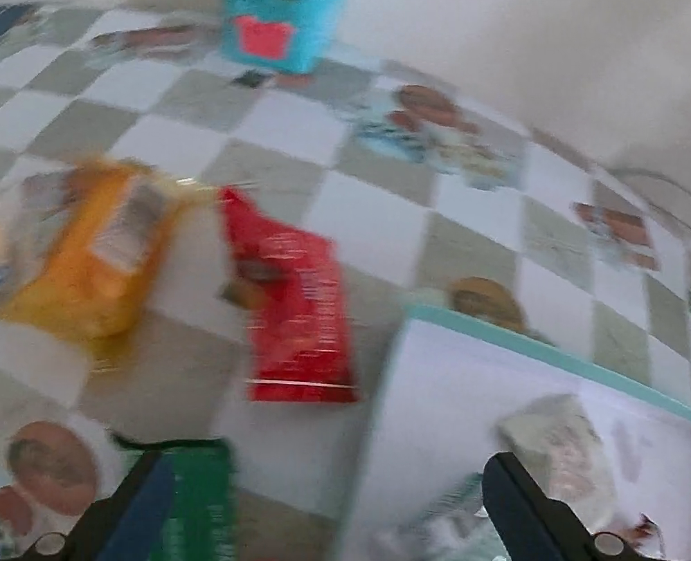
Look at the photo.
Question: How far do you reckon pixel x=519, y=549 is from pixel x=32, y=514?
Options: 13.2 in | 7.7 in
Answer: 7.7 in

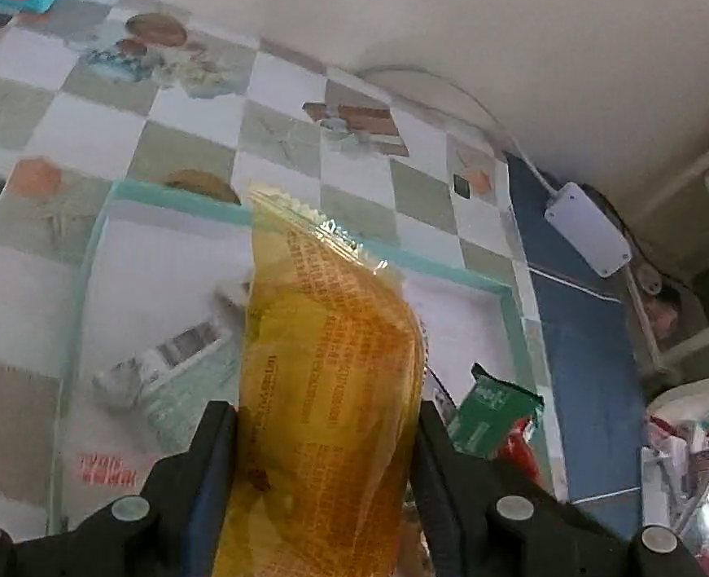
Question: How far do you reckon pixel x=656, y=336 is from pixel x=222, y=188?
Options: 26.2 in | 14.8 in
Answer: 26.2 in

